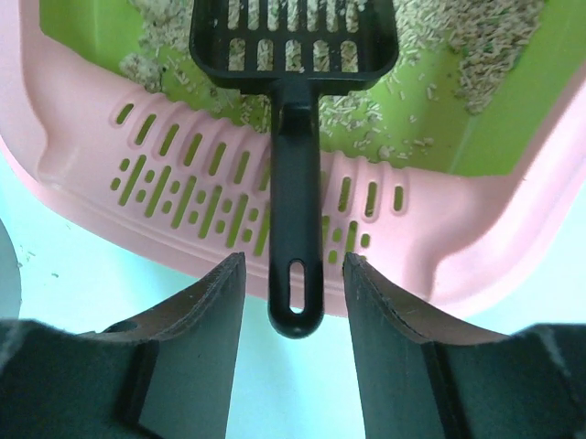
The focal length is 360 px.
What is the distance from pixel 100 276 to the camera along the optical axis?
26.6 cm

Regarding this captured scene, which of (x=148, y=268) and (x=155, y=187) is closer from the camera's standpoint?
(x=155, y=187)

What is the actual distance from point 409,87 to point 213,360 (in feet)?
0.701

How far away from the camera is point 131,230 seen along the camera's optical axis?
0.558 ft

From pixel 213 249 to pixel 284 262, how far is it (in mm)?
42

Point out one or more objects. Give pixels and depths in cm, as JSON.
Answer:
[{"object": "black slotted scoop", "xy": [295, 229], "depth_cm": 14.6}]

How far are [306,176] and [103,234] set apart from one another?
106 mm

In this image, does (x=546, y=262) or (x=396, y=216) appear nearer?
(x=396, y=216)

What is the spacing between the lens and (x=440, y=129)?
0.239m

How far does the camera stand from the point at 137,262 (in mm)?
263

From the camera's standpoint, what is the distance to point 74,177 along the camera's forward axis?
16.4cm

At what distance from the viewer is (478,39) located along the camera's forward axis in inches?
8.91

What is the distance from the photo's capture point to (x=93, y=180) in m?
0.165

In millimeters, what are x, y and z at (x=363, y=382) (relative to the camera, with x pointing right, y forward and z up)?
(20, 108, -49)

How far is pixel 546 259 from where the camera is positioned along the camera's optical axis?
243 millimetres

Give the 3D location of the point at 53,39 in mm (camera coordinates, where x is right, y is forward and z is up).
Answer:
(-113, 164, 84)

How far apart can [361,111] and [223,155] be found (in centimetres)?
11.5

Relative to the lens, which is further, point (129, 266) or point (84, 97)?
point (129, 266)
